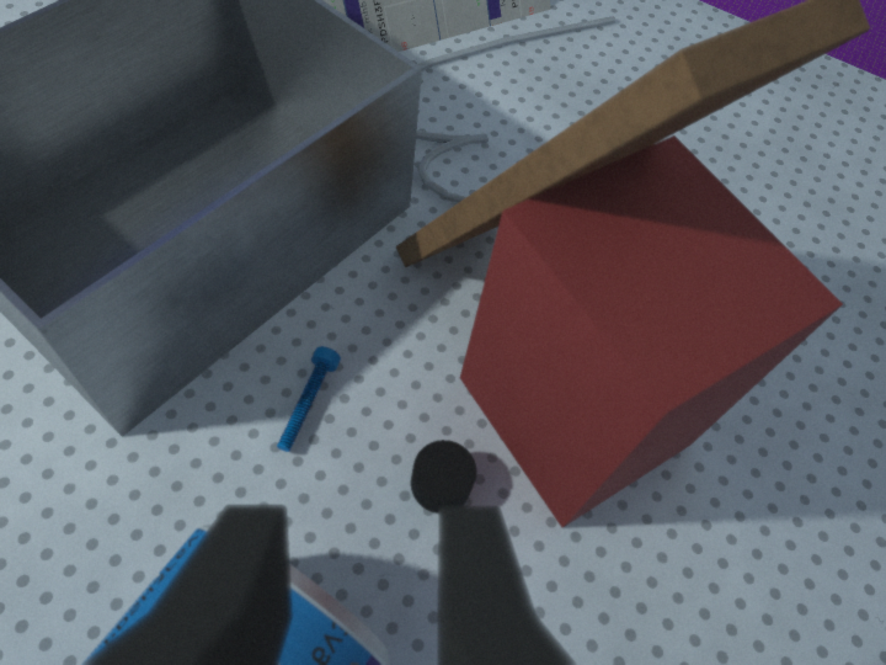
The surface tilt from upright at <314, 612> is 68°.
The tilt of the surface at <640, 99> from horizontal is 90°.
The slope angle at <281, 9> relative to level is 90°.
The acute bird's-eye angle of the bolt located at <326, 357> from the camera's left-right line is 72°.
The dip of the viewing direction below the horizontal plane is 59°.
